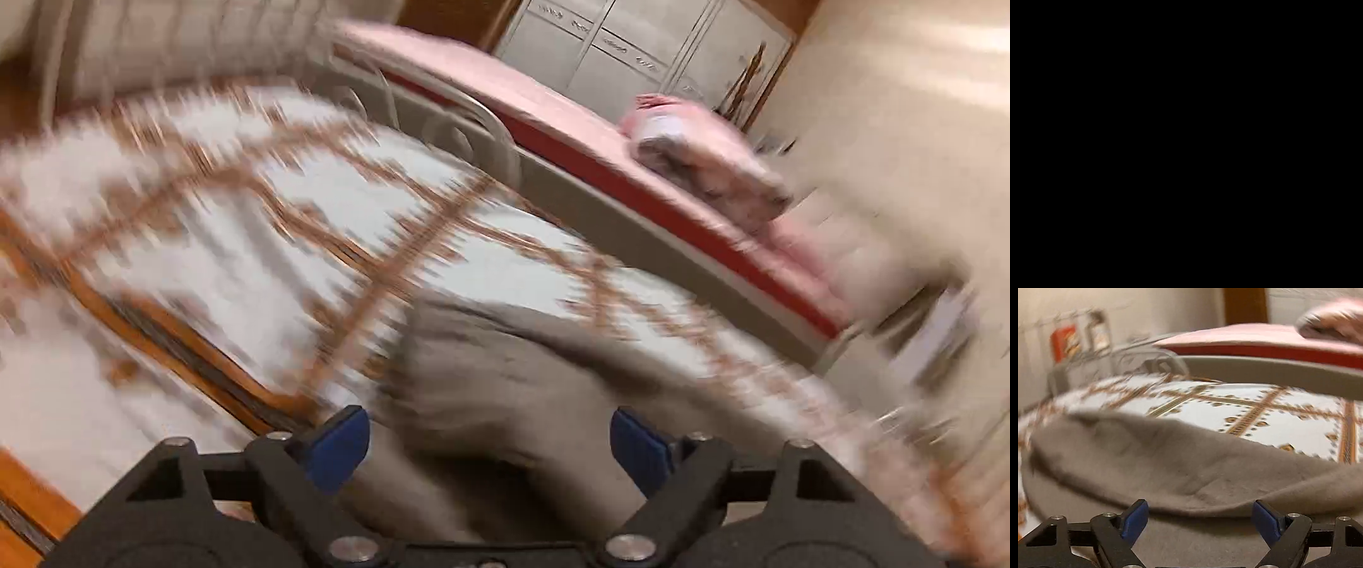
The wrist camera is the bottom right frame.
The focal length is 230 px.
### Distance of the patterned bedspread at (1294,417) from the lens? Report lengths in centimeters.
Measured from the camera, the patterned bedspread at (1294,417) is 38.7 centimeters away.

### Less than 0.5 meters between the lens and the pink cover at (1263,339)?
No

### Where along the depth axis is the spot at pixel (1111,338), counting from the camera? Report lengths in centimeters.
The spot at pixel (1111,338) has a depth from the camera of 248.9 centimeters.

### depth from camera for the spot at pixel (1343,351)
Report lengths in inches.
Relative to the camera, the spot at pixel (1343,351) sits at a depth of 34.1 inches.

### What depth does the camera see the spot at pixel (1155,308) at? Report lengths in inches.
The spot at pixel (1155,308) has a depth from the camera of 115.8 inches.

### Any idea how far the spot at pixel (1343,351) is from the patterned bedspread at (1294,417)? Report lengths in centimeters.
As the crow flies, the spot at pixel (1343,351) to the patterned bedspread at (1294,417) is 78.4 centimeters.

